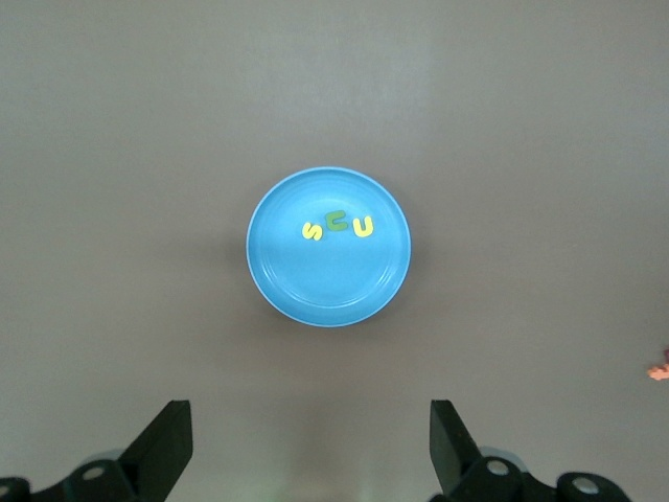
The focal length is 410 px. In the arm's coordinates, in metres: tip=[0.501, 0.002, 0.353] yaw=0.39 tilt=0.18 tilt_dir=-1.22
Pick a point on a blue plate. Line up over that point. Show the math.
Blue plate: pixel (328, 241)
Where the gripper would land: (330, 231)
Gap right in the image ≈ -0.003 m
Gap up in the image ≈ -0.012 m
Image right, in the arm's axes = (cos(yaw), sin(yaw)) = (cos(0.39), sin(0.39)) = (0.925, 0.380)
Image up, in the arm's axes = (-sin(yaw), cos(yaw)) = (-0.380, 0.925)
Move = gap right × image right + gap up × image up = -0.003 × (0.925, 0.380) + (-0.012) × (-0.380, 0.925) = (0.002, -0.012) m
Goal = tip + move = (0.501, 0.002) + (0.002, -0.012) = (0.503, -0.010) m
Distance to move = √(0.002² + (-0.012)²) = 0.012 m
Lined up before moving (within 0.02 m)? 0.012 < 0.02, so yes
